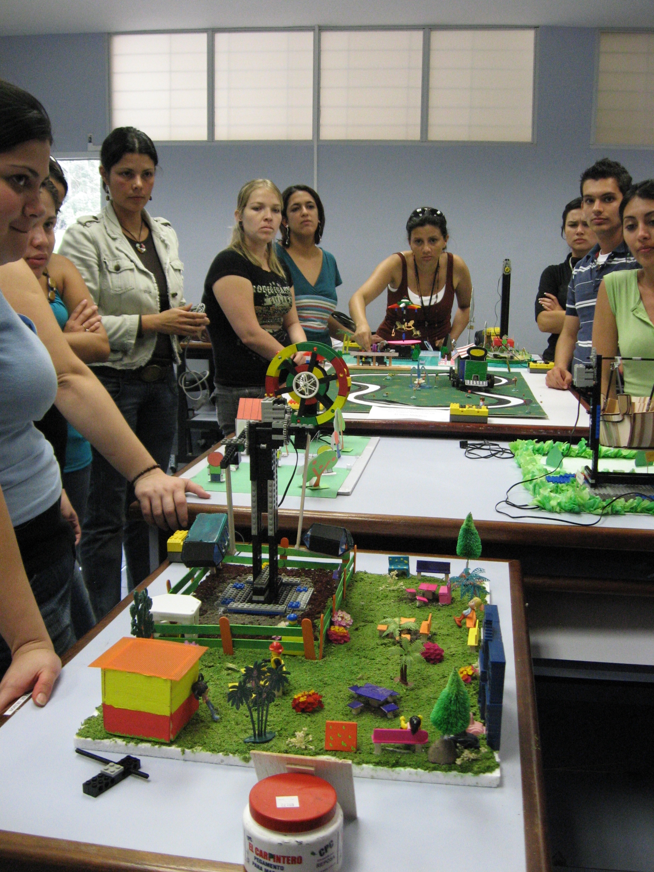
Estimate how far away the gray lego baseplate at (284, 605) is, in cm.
120.2
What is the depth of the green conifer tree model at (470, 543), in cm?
129.2
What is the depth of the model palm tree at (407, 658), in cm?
108.1
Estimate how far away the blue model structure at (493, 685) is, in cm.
86.7
